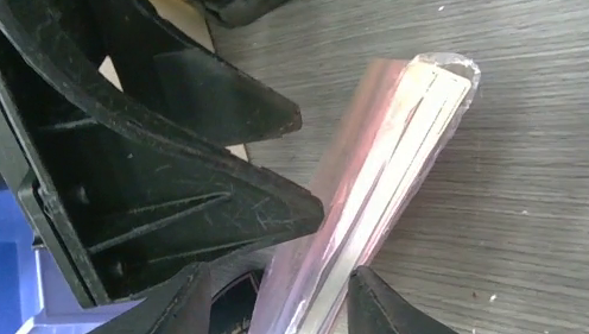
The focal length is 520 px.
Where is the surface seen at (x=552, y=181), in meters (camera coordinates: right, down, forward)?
(0.112, 0.006, 0.224)

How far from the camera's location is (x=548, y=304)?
21.4 centimetres

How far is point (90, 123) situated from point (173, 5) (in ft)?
0.927

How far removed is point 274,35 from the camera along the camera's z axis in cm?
38.0

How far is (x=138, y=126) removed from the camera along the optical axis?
14.9cm

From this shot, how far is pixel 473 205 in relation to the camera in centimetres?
24.8

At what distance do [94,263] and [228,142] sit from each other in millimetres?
107

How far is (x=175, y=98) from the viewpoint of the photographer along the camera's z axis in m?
0.239

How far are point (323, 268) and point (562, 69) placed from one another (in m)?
0.153

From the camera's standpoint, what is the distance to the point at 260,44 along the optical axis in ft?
1.284

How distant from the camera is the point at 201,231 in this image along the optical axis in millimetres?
175

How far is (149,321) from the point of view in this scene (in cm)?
9.5

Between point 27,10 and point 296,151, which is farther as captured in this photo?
point 296,151

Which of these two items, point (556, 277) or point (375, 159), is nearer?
point (375, 159)

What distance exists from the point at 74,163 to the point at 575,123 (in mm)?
199

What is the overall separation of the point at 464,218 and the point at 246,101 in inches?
4.67

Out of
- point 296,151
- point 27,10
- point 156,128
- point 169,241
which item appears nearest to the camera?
point 27,10

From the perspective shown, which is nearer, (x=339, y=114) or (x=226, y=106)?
(x=226, y=106)

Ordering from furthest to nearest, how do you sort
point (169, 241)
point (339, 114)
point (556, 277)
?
point (339, 114)
point (556, 277)
point (169, 241)

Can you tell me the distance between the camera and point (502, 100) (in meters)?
0.247

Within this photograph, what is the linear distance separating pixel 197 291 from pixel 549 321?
16.4 cm

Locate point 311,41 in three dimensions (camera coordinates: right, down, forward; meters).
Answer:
(0.011, -0.083, 0.351)

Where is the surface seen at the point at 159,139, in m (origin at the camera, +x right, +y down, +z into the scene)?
(-0.040, -0.008, 0.153)
